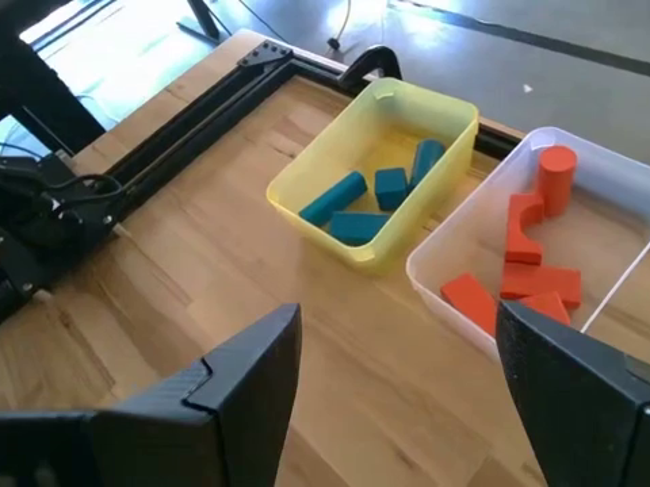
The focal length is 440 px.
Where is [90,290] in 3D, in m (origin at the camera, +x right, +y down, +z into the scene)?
(-0.258, 0.052, 0.504)

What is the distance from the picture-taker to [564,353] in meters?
0.073

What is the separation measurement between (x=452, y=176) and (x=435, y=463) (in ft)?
0.830

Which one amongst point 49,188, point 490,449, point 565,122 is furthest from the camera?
point 565,122

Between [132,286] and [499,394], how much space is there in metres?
0.384

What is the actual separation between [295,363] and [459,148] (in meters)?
0.343

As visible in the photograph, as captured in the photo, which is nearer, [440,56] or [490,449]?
[490,449]

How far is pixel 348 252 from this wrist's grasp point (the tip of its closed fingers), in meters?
0.255

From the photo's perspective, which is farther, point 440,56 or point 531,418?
point 440,56

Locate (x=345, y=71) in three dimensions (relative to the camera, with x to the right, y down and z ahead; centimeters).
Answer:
(2.8, -22.5, 56.9)

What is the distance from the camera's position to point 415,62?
77.31 inches

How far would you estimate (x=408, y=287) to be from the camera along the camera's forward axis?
39.5 centimetres

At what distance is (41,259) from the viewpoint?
517mm

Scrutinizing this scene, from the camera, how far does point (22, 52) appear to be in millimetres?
746

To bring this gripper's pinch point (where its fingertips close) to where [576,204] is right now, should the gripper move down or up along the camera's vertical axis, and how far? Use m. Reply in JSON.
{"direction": "up", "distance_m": 0.054}

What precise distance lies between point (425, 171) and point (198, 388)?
38.3 centimetres

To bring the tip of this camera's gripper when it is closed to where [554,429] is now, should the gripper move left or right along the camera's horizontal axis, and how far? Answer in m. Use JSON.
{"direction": "right", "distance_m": 0.022}

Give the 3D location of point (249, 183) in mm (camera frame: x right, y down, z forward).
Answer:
(-87, -71, 527)

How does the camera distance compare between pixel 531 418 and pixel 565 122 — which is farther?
pixel 565 122

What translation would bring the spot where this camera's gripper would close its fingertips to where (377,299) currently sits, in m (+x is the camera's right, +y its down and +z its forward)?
(0.028, 0.032, 0.289)

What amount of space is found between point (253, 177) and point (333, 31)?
202.7 cm

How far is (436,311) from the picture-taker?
1.175 feet

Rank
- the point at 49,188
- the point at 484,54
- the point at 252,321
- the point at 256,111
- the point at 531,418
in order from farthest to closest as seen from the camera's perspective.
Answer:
1. the point at 484,54
2. the point at 256,111
3. the point at 49,188
4. the point at 252,321
5. the point at 531,418

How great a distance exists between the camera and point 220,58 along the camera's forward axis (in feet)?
2.298

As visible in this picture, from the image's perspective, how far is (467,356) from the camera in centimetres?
34.7

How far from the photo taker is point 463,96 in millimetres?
1747

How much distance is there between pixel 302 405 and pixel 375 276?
131mm
